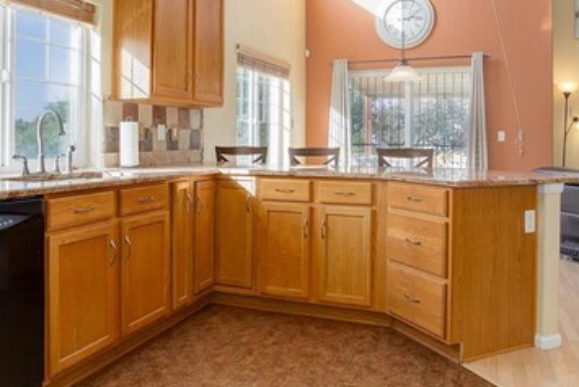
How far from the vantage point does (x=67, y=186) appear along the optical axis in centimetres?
205

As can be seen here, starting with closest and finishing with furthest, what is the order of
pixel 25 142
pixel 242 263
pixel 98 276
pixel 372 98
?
pixel 98 276 < pixel 25 142 < pixel 242 263 < pixel 372 98

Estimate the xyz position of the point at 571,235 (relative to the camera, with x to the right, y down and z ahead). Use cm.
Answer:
(254, 36, 449)

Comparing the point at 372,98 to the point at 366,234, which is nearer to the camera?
the point at 366,234

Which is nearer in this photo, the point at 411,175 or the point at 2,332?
the point at 2,332

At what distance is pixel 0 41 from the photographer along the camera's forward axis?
8.18 ft

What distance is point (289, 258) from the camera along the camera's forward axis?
3114mm

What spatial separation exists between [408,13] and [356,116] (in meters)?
1.55

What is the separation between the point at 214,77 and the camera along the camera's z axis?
149 inches

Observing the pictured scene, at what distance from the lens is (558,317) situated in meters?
3.00

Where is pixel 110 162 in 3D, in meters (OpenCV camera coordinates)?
(-1.18, -0.21, 3.20)

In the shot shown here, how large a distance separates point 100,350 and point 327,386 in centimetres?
104

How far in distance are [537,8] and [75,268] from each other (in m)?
6.10

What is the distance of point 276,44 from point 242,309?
11.7ft

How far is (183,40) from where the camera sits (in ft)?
10.9

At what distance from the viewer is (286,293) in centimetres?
314

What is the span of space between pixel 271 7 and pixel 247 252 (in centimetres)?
351

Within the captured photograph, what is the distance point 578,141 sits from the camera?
21.7 ft

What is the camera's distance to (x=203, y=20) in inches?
139

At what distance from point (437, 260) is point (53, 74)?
2.44 meters

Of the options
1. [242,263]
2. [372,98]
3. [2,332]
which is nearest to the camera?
[2,332]

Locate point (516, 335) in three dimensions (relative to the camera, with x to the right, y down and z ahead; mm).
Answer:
(1208, 742, 2721)

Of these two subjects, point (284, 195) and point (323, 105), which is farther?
point (323, 105)
